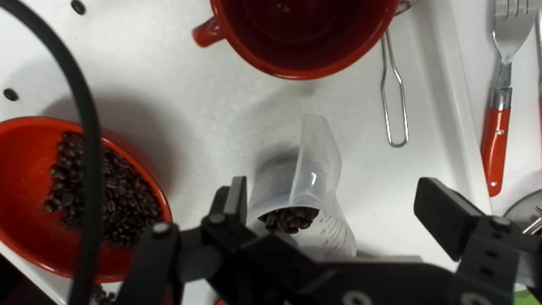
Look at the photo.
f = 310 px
Estimate how far from the lens the red-handled fork @ (497,140) is.
(A) 6 in
(B) 17 in
(C) 10 in
(C)
Estimate how far from the lens the point at (447,17) is.
(A) 12 in
(B) 17 in
(C) 8 in
(C)
Estimate how far from the lens the white tray @ (211,140) is.
(A) 11 in
(B) 16 in
(A)
Estimate how far from the lens the point at (41,237) is.
(A) 11 in
(B) 6 in
(A)
